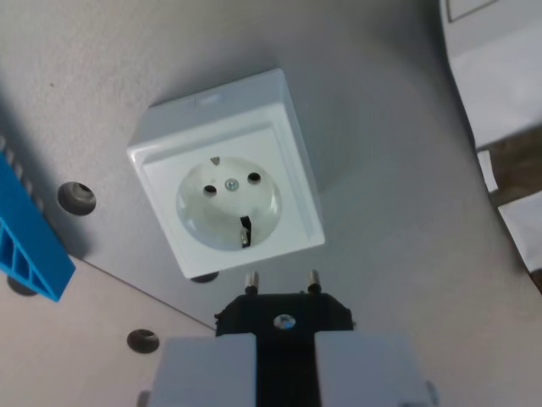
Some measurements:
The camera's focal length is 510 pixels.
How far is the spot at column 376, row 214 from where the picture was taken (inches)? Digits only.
9.9
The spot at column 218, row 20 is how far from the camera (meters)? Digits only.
0.212
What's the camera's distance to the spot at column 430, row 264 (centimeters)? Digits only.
26.6
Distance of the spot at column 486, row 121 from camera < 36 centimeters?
Yes.
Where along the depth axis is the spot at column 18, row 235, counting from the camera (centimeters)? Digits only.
22.2
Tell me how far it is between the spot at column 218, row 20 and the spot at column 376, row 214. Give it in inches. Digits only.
4.4
